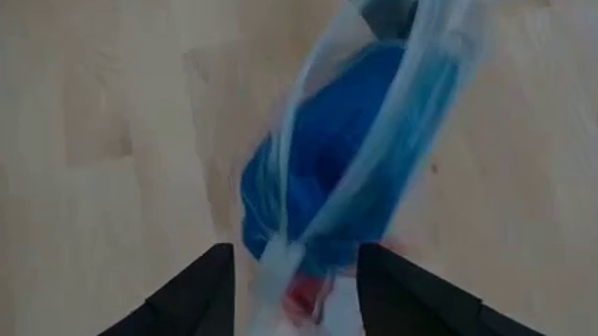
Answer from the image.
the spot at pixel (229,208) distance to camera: 290 millimetres.
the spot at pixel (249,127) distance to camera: 306 millimetres.
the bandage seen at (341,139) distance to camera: 119 millimetres.
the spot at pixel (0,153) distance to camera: 289 millimetres.
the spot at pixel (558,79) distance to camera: 330 millimetres.
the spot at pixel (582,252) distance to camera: 296 millimetres.
